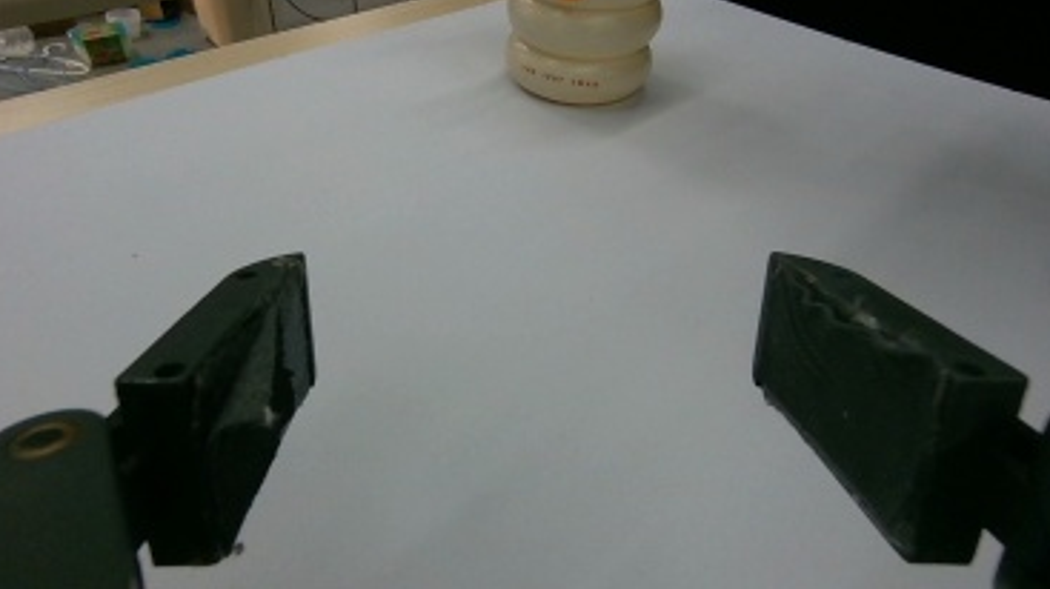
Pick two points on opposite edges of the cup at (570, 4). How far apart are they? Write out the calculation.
Real span ≈ 9.5 cm
Endpoints: (510, 4), (659, 4)
Apparent span = 659 − 510 = 149 px
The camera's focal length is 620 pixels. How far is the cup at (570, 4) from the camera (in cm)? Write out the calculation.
Distance from the camera = focal length × real span / apparent span = 620 × 9.5 / 149 = 39.5 cm
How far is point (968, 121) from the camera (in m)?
0.424
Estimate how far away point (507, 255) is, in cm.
30.7
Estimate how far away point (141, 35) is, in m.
2.183
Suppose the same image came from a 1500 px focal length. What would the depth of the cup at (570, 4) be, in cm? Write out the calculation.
Distance from the camera = focal length × real span / apparent span = 1500 × 9.5 / 149 = 95.6 cm
